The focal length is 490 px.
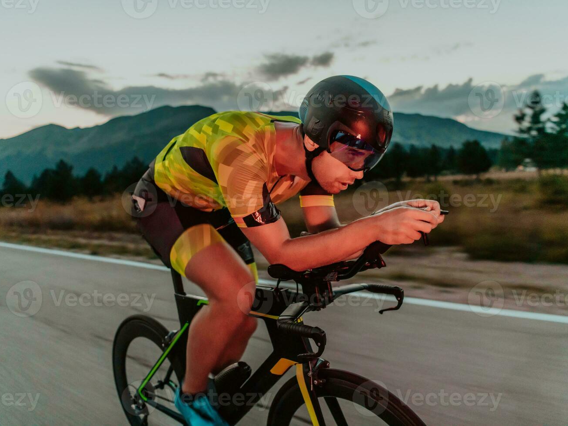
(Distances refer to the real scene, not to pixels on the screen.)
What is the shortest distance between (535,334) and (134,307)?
3.32 meters

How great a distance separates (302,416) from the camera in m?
1.82

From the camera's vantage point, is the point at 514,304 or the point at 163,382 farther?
the point at 514,304

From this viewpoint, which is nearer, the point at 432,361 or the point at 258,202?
the point at 258,202

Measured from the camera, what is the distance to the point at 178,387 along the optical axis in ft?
7.38

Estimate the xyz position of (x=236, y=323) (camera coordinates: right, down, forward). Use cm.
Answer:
(-20, 45, 202)

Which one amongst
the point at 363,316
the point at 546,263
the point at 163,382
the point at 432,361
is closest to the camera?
the point at 163,382

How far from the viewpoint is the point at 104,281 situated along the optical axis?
5.58 m

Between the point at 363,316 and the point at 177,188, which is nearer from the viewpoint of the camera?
the point at 177,188

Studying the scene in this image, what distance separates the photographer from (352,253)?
1589mm

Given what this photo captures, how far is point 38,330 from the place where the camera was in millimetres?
4192

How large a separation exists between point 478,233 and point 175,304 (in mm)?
4125

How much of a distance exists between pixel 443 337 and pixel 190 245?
2.15 meters

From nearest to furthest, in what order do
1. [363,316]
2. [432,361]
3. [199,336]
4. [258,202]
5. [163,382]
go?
[258,202] → [199,336] → [163,382] → [432,361] → [363,316]

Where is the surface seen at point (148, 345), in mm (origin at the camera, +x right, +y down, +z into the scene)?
(-699, 684, 2556)

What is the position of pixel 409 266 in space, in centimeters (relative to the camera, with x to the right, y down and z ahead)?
(144, 61, 568)

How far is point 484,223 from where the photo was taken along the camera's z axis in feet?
22.3

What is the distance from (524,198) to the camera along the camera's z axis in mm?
7843

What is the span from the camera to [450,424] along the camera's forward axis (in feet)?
8.08

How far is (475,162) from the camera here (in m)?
12.6

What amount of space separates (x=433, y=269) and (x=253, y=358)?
2891 mm

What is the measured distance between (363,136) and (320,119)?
16 cm

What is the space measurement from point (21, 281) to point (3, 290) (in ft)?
1.15
